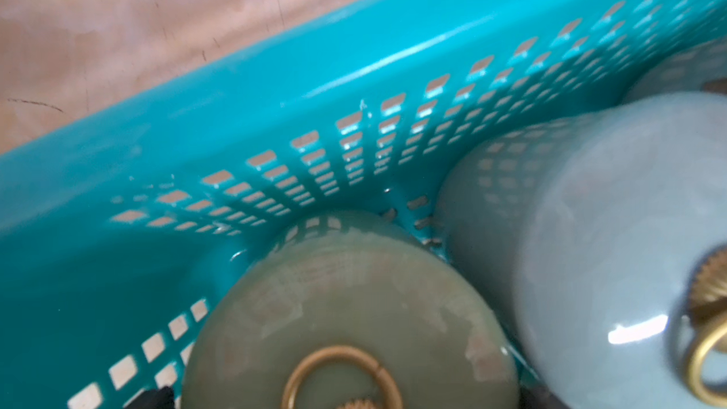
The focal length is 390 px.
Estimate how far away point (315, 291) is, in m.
0.086
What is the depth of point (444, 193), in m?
0.159
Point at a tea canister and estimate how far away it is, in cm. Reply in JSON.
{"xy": [352, 383], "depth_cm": 7.9}
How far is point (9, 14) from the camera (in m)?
0.168
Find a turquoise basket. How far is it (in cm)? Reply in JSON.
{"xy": [22, 299], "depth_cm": 8.9}
